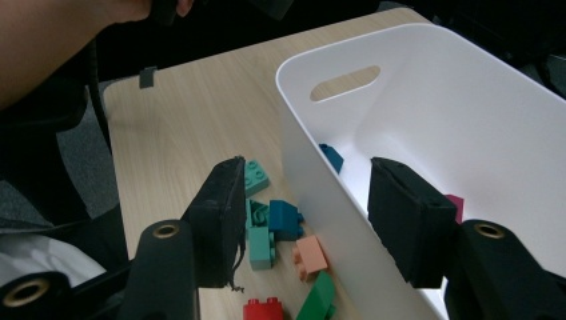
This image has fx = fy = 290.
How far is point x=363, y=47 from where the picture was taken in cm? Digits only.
26.7
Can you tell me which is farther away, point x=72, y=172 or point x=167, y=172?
point x=72, y=172
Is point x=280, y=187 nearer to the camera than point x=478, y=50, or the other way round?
point x=478, y=50
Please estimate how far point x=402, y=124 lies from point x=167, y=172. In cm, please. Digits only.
29.2
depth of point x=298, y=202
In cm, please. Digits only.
30.7
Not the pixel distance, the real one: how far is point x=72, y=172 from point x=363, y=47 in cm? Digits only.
121.5
